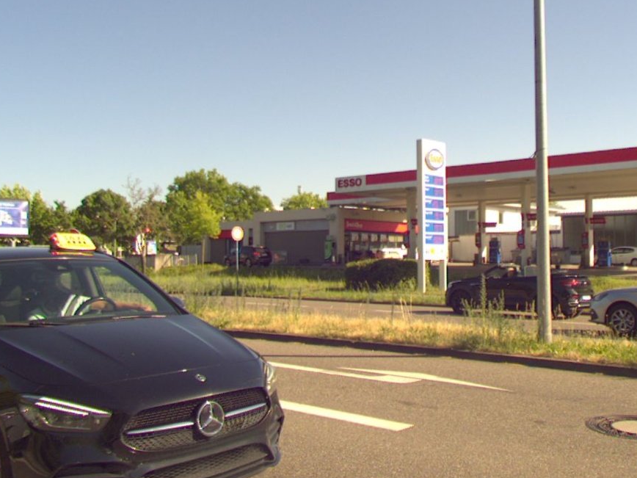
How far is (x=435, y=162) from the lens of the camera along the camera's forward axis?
31.6m

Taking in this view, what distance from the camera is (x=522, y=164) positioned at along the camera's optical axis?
37.1 m

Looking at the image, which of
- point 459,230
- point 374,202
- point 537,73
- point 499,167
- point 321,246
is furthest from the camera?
point 459,230

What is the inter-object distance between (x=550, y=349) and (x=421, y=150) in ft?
73.3

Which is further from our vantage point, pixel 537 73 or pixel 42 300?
pixel 537 73

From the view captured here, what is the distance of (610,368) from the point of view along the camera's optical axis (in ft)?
27.6

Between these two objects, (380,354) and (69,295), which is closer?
(69,295)

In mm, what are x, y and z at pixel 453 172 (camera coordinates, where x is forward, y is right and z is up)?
(39891, 7394, 3527)

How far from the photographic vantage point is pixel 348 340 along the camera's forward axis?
11189mm

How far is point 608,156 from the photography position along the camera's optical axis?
34.0 meters

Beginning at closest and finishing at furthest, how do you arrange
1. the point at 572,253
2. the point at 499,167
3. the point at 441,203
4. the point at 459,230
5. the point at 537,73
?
the point at 537,73
the point at 441,203
the point at 499,167
the point at 572,253
the point at 459,230

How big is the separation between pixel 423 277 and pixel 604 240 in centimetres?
2102

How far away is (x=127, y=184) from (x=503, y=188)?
76.0 feet

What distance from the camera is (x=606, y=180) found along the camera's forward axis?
37784mm

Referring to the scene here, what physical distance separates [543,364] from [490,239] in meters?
57.0

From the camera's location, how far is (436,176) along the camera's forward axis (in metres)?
31.7

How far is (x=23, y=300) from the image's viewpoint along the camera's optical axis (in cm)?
654

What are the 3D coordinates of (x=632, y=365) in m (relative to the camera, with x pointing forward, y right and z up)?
(8.48, 3.69, -1.44)

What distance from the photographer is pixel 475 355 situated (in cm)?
963

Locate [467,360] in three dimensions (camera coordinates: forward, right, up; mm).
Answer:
(9607, 1969, -1550)

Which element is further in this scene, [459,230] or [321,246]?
[459,230]

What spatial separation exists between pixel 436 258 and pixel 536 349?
22.2 meters

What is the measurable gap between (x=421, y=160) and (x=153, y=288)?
2626cm
